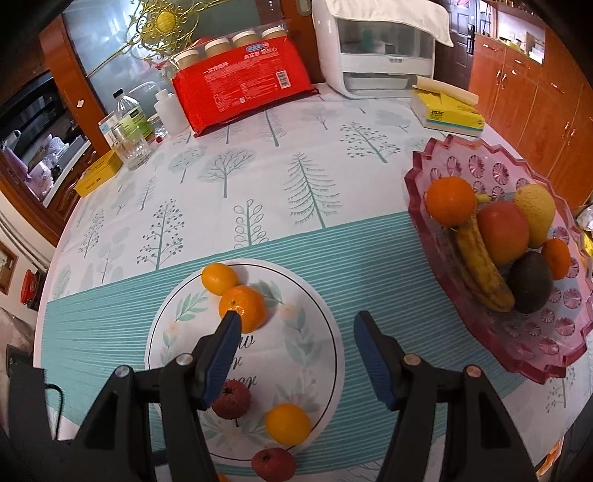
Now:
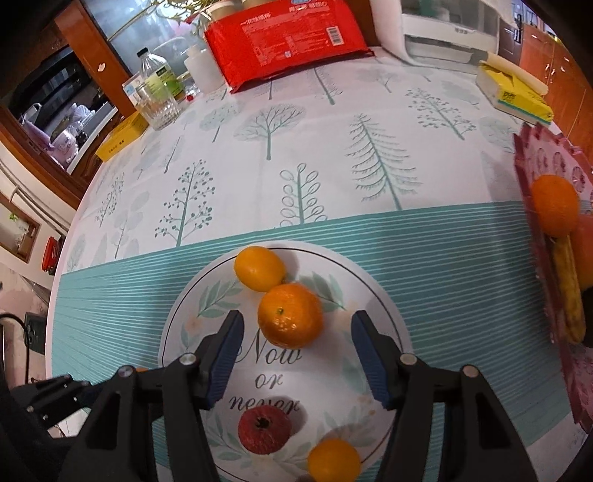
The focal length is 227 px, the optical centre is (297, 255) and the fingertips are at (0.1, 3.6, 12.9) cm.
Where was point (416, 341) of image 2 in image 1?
[340, 323]
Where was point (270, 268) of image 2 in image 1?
[227, 277]
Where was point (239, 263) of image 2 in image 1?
[205, 275]
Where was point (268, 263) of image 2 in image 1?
[225, 273]
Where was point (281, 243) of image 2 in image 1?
[235, 261]
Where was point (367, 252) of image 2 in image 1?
[300, 261]
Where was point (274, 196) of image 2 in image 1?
[229, 226]
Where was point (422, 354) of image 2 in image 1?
[347, 331]
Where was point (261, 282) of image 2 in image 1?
[220, 287]
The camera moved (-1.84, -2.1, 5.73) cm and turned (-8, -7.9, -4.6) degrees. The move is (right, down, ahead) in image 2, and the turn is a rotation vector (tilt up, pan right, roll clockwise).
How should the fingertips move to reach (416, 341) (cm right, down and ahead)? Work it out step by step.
Same point in image 1: (340, 323)
Lens distortion: too large to triangulate
Depth by eye ≈ 12.6 cm
Right of the camera ≈ 7.8 cm
Down from the camera ≈ 5.6 cm
Offset = (right, down, depth) - fingertips = (7.8, 5.6, 12.6) - (0.1, 3.6, 12.9) = (7.7, 2.0, -0.3) cm
Is that point where the fingertips would close? no
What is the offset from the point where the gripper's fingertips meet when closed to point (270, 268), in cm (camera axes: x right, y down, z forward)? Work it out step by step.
Same point in image 1: (227, 277)
Lens distortion: small
Without the rotation = (227, 277) rotated by (8, 7.9, 4.6) degrees = (260, 241)
Disparity in y = 241 - 268 = -27 px
Pixels from centre = 241 - 255 = -14 px
Depth = (focal length * move down - pixels from centre * move ahead) / disparity = (227 * (-2.1) - (-14) * 5.73) / (-27) = (-476.7 - (-80.22)) / (-27) = -396.48 / (-27) = 14.7 cm
Right of the camera = (x - centre x) * depth / focal length = (270 - 297) * 14.7 / 227 = -1.7 cm
Down from the camera = (y - centre y) * depth / focal length = (268 - 255) * 14.7 / 227 = 0.8 cm
Offset = (right, down, depth) - fingertips = (-1.7, 0.8, 14.7) - (0.1, 3.6, 12.9) = (-1.8, -2.8, 1.8) cm
Is that point where the fingertips would close? no
